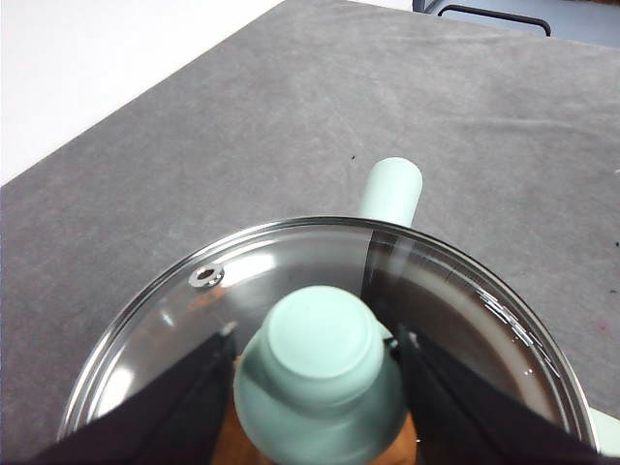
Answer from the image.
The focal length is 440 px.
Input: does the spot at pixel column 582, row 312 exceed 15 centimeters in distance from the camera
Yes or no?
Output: yes
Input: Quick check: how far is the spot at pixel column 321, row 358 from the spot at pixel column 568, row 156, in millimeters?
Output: 438 millimeters
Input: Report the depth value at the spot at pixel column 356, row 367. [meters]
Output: 0.104 meters
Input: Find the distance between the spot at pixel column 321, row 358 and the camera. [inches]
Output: 4.1 inches
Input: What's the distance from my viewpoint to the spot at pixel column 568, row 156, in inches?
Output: 17.6 inches
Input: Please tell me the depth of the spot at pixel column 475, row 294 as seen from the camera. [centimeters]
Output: 15.8 centimeters
